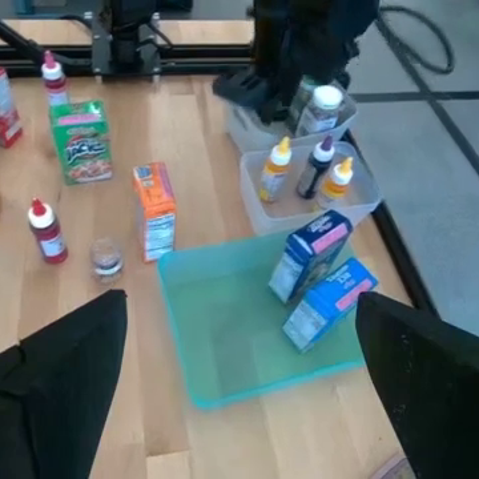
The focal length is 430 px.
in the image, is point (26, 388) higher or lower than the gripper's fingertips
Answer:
lower
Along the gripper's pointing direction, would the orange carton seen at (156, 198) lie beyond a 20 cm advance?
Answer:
yes
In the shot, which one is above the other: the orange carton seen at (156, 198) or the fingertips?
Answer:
the orange carton seen at (156, 198)
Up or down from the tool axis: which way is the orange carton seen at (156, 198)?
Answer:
down
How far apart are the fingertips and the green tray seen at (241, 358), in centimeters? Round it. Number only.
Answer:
45
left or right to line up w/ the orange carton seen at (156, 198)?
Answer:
left
